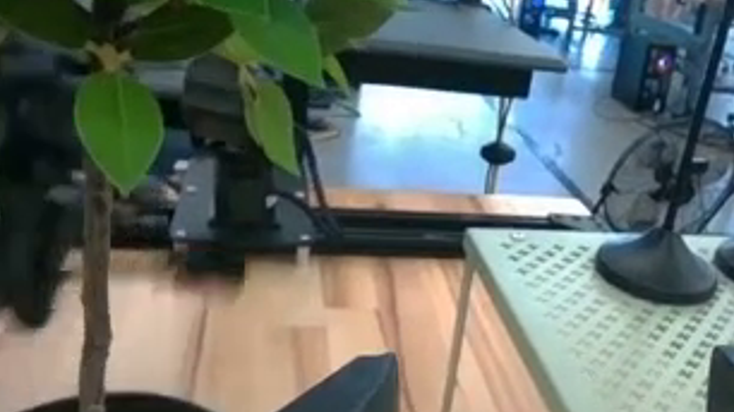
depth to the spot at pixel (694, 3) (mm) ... 4744
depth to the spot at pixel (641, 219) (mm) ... 2813
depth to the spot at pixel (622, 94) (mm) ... 4957
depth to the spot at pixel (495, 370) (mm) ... 597
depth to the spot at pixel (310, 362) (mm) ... 589
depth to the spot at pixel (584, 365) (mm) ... 335
